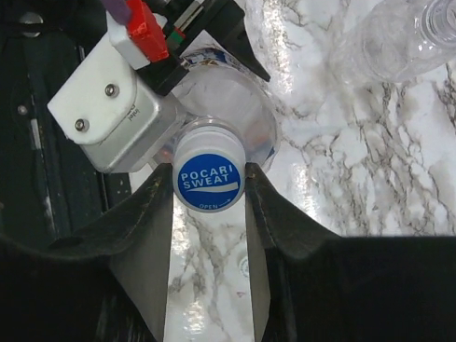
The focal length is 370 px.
The marble would end up on which side, left or right, if the picture were turned through 360°?
right

Suppose the left side of the image were blacked out. Would the marble be hidden?
no

